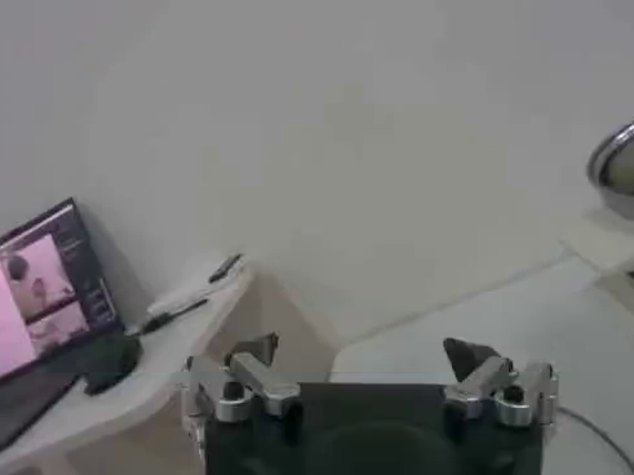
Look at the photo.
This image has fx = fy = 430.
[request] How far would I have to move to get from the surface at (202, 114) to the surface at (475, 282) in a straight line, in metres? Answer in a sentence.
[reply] From the surface at (202, 114) to the surface at (475, 282) it is 0.508m.
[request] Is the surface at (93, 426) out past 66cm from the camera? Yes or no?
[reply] No.
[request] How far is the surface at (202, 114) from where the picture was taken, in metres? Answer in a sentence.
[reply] The distance from the camera to the surface at (202, 114) is 0.671m.
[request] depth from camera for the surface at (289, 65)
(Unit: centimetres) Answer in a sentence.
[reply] The surface at (289, 65) lies at roughly 62.3cm from the camera.
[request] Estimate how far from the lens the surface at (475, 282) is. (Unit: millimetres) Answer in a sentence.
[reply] The distance from the camera to the surface at (475, 282) is 674mm.
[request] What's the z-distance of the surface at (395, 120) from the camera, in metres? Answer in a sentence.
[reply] In this image, the depth of the surface at (395, 120) is roughly 0.620m.
